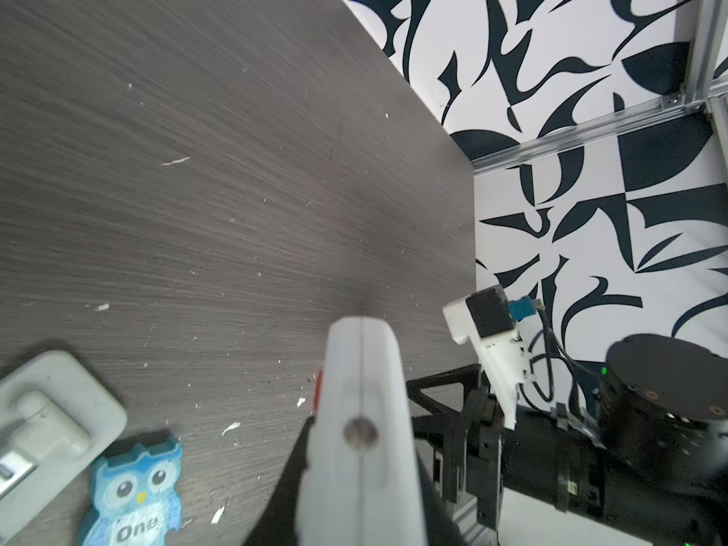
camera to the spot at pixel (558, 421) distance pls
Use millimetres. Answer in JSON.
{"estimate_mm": 230}
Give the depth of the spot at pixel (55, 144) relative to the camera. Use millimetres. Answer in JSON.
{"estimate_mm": 185}
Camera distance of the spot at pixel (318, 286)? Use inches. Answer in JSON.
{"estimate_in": 13.9}
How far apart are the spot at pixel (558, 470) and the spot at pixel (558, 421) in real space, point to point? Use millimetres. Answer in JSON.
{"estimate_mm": 31}
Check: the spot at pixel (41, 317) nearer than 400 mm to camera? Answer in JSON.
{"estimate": true}
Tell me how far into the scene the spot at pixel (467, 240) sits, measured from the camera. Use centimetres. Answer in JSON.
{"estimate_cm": 73.3}
